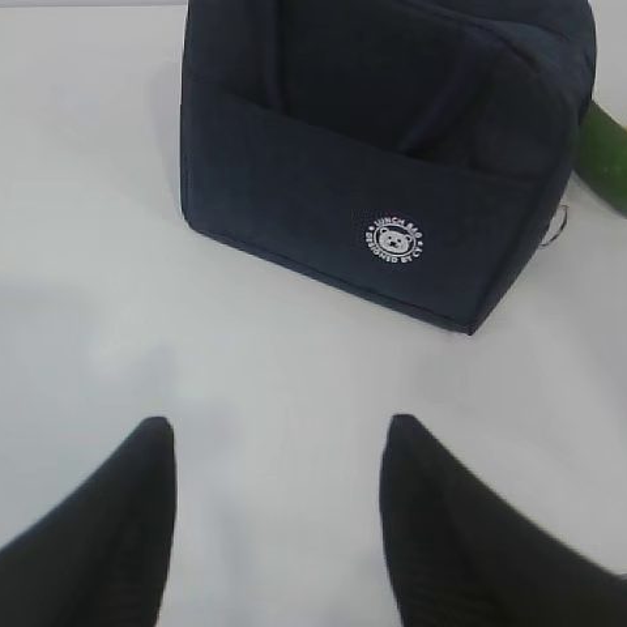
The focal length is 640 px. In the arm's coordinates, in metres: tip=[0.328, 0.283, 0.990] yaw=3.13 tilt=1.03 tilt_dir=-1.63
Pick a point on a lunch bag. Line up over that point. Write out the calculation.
Lunch bag: pixel (371, 145)
Spot straight below the gripper: below the picture
Offset right in the picture ~ 0.060 m
Offset up in the picture ~ 0.224 m
Picture right, in the arm's axes = (cos(yaw), sin(yaw)) = (cos(3.13), sin(3.13)) = (-1.000, 0.012)
Picture up, in the arm's axes = (-sin(yaw), cos(yaw)) = (-0.012, -1.000)
Move = offset right * picture right + offset up * picture up = 0.060 * (-1.000, 0.012) + 0.224 * (-0.012, -1.000) = (-0.063, -0.223) m
Target = tip + move = (0.328, 0.283) + (-0.063, -0.223) = (0.265, 0.060) m
Distance to move = sqrt((-0.063)**2 + (-0.223)**2) = 0.232 m
Lined up before the move (within 0.02 m)? 0.232 >= 0.02, so no
